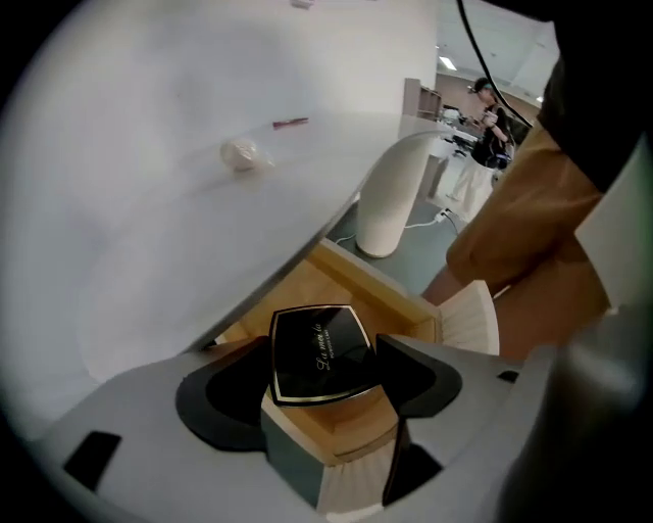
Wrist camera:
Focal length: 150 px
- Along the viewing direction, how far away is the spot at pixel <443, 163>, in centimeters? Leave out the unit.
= 101.9
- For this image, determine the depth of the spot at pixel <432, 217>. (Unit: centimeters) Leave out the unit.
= 93.3
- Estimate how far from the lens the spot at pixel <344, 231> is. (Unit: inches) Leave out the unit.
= 37.8
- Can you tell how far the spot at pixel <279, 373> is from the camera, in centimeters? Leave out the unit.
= 8.6
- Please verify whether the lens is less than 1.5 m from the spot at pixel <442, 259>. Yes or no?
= Yes
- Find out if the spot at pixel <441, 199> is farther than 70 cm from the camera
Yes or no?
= Yes
